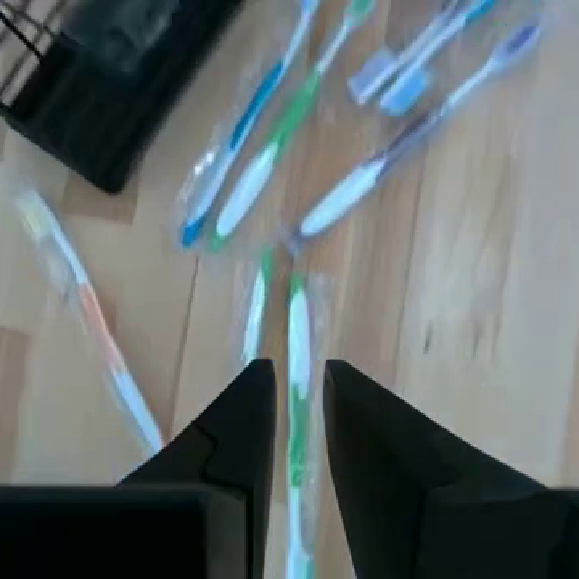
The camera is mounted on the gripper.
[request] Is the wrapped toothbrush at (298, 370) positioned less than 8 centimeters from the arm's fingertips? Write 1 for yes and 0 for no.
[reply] 0
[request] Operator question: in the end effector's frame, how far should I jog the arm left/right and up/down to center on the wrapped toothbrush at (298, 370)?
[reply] right 1.6 centimeters / down 9.0 centimeters
